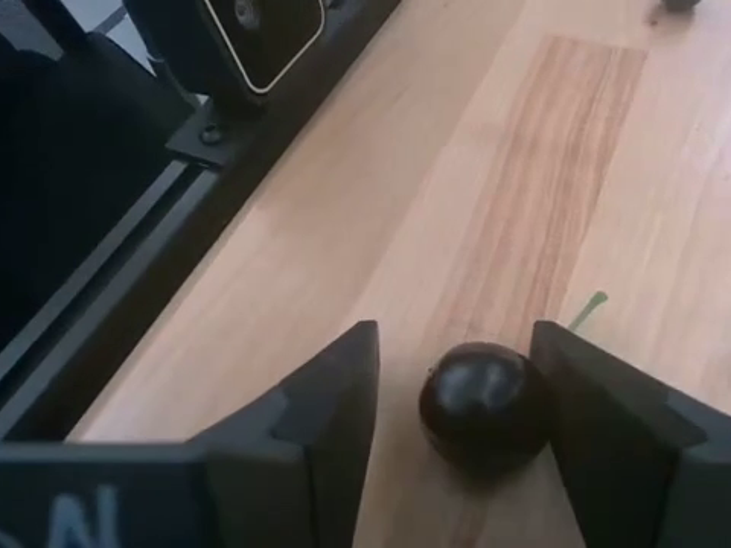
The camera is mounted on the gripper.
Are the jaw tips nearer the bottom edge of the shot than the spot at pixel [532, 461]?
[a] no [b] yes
a
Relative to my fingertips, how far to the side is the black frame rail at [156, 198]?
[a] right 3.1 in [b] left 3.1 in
b
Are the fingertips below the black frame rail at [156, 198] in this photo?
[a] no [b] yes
b
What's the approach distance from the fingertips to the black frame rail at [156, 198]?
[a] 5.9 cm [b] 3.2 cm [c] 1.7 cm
b
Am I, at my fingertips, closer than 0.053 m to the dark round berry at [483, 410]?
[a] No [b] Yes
b
